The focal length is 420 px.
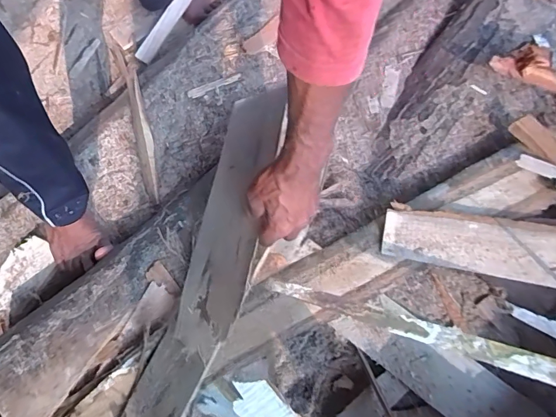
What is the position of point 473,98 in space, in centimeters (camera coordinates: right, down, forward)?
(30.6, -17.6, 69.2)

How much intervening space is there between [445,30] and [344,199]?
36.9 centimetres

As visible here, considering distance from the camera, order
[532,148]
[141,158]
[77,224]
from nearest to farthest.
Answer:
[532,148] < [77,224] < [141,158]

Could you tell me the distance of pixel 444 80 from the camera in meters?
0.716

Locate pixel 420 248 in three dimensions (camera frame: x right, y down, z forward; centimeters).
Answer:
(19.0, 5.3, 60.0)

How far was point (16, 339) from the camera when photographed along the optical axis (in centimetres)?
58.8

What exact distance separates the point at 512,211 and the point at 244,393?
44.3cm

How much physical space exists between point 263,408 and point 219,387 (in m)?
0.206

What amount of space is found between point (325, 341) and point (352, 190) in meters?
0.233

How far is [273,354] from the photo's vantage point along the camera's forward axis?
595 millimetres

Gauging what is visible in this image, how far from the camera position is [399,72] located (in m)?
0.762

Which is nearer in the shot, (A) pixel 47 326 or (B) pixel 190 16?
(A) pixel 47 326

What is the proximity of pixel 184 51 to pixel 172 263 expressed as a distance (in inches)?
19.08

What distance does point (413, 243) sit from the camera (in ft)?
1.970

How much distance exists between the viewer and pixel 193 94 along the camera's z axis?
82.3cm

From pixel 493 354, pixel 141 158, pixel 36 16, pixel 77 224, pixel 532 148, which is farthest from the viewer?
pixel 36 16

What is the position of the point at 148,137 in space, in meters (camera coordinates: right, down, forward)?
(-0.253, -0.139, 0.785)

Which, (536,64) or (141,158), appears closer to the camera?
(536,64)

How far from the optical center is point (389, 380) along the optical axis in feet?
1.922

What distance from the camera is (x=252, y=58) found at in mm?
844

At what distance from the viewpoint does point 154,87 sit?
835 millimetres

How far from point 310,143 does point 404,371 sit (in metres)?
0.342
